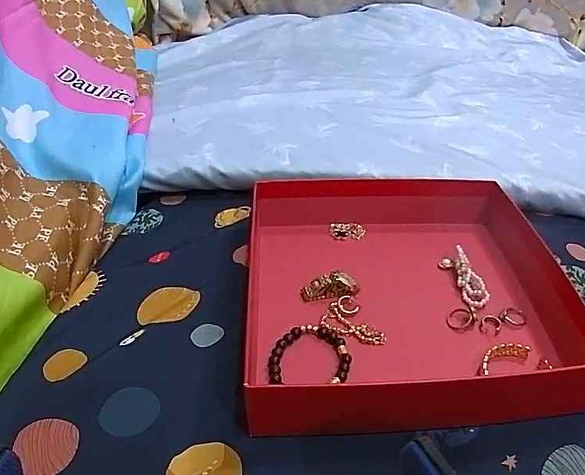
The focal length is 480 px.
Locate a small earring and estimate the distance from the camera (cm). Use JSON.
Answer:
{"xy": [345, 229], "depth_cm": 45.5}

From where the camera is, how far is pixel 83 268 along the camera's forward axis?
0.410 meters

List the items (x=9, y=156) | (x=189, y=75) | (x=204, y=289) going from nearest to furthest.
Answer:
(x=204, y=289) → (x=9, y=156) → (x=189, y=75)

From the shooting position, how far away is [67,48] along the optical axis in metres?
0.592

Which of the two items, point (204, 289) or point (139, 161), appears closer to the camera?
point (204, 289)

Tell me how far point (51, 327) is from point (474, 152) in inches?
18.99

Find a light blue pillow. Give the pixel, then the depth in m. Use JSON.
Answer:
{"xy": [402, 104], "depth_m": 0.667}

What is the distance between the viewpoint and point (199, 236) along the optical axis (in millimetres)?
458

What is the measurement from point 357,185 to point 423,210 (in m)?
0.071

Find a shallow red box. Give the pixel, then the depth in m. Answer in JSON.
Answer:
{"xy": [410, 405], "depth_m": 0.256}

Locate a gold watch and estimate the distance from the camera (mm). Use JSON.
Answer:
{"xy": [330, 286], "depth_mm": 375}

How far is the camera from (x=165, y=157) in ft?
1.715

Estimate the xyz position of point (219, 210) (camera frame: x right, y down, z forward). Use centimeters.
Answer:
(-7.5, -2.9, 49.8)

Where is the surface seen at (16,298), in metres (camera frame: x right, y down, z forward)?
(-0.211, 0.043, 0.324)

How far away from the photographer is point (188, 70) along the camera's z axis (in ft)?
2.686

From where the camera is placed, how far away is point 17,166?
43.0 cm

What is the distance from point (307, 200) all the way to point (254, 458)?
0.834ft

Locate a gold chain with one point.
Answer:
(351, 329)

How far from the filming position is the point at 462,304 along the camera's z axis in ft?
1.221

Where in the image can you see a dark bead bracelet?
(308, 354)

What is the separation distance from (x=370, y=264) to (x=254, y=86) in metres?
0.419

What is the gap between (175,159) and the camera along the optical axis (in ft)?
1.698

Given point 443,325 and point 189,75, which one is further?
point 189,75
